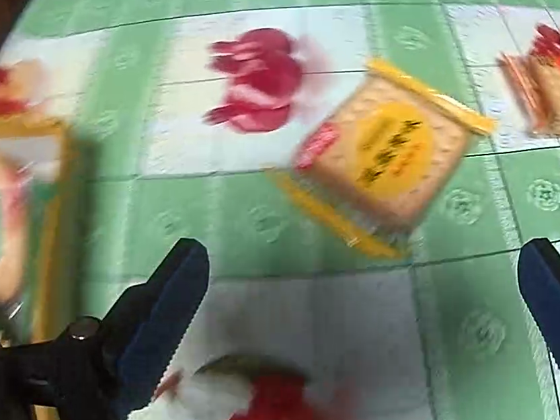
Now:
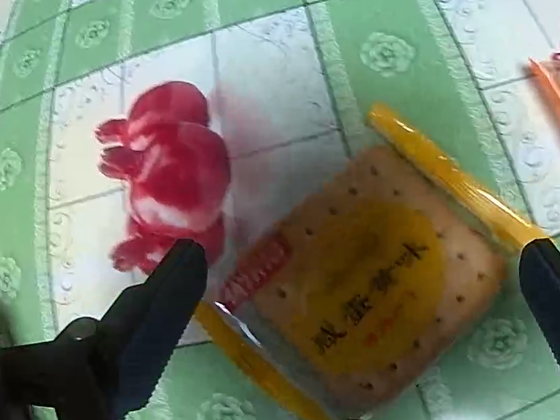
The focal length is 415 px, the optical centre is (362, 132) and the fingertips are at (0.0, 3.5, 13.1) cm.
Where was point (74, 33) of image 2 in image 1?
out of view
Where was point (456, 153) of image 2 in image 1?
[446, 95]
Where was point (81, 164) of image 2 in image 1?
[192, 62]
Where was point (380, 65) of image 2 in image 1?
[406, 43]
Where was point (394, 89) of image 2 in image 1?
[412, 56]
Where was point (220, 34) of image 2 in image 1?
[306, 9]
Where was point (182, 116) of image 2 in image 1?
[275, 47]
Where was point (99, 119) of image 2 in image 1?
[211, 40]
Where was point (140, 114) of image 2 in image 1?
[246, 41]
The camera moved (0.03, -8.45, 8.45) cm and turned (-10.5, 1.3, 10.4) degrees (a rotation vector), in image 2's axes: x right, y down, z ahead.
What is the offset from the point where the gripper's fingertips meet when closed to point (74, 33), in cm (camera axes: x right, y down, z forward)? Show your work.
Match in image 1: out of view, so can't triangulate
Depth: about 18.9 cm
Right of the camera: about -16.3 cm
Down from the camera: about -5.6 cm
Offset = (right, down, depth) - fingertips = (-16.3, -5.6, 18.9) - (0.0, 3.5, 13.1) = (-16.3, -9.1, 5.8) cm
Between the fingers? no
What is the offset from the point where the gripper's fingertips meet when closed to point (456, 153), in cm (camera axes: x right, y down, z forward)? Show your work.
Match in image 1: (446, 95)
Lens distortion: small
Without the rotation = (446, 95) rotated by (10.5, -1.3, -10.4) degrees = (424, 2)
Disparity in y = 2 - 153 = -151 px
Pixels from centre = 2 - 132 = -130 px
Depth = (focal length * move down - pixels from centre * move ahead) / disparity = (415 * (-8.45) - (-130) * 8.45) / (-151) = (-3506.75 - (-1098.5)) / (-151) = -2408.25 / (-151) = 15.9 cm
Right of the camera = (x - centre x) * depth / focal length = (456 - 362) * 15.9 / 415 = 3.6 cm
Down from the camera = (y - centre y) * depth / focal length = (153 - 132) * 15.9 / 415 = 0.8 cm
Offset = (right, down, depth) - fingertips = (3.6, 0.8, 15.9) - (0.0, 3.5, 13.1) = (3.6, -2.7, 2.8) cm
Between the fingers? no
